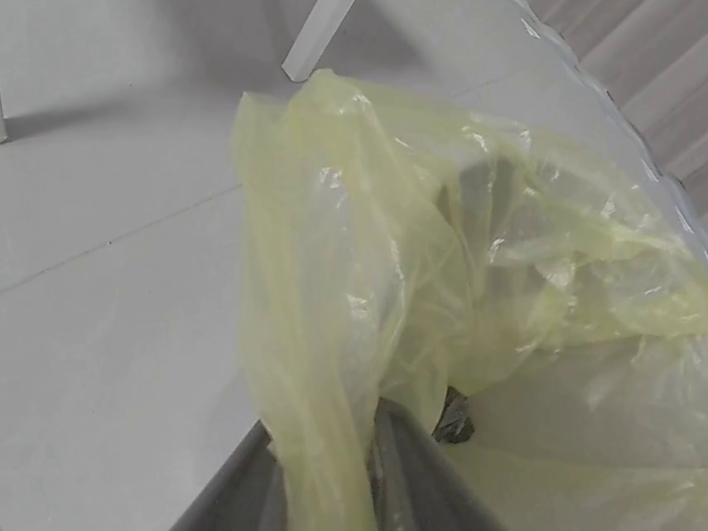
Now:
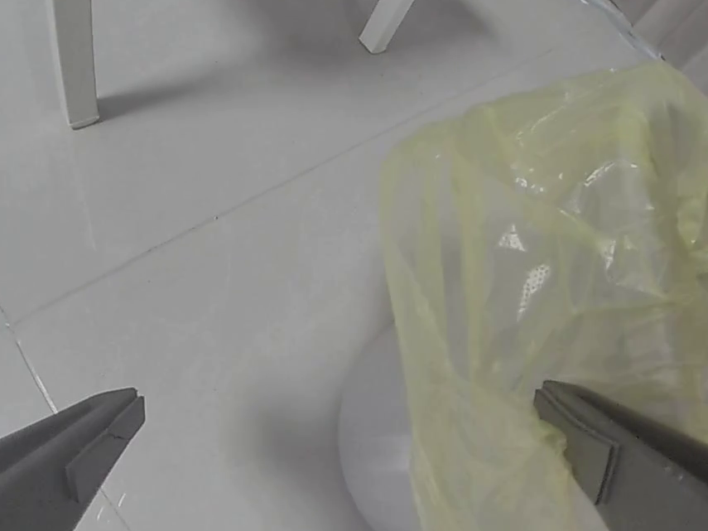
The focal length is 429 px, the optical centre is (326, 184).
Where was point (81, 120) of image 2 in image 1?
out of view
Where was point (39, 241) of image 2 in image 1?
out of view
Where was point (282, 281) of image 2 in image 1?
[169, 308]
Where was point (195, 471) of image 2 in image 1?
[69, 487]
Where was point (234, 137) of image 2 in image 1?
[138, 163]
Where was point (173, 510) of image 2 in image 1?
[47, 522]
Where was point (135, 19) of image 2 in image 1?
[58, 37]
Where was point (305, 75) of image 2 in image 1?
[220, 102]
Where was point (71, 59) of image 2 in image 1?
out of view
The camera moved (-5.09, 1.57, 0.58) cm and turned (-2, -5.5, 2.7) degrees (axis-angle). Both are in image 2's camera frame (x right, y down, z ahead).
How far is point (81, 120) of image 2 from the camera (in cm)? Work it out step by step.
In image 1: out of view, so can't triangulate
Estimated depth ≈ 30.7 cm
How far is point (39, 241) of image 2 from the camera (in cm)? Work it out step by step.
In image 1: out of view, so can't triangulate
Estimated depth ≈ 25.9 cm
